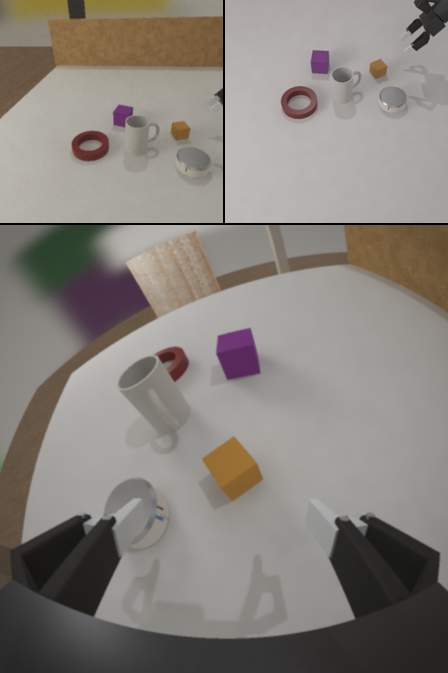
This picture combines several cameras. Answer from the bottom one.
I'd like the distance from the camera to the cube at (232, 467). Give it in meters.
Approximately 0.204 meters

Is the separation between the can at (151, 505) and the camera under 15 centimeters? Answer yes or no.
No

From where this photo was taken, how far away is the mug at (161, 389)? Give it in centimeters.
Approximately 25.7 centimeters

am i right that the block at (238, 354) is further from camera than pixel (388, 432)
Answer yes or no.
Yes

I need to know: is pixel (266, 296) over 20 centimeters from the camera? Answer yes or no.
Yes

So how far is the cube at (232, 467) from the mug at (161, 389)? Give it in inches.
Approximately 5.4 inches

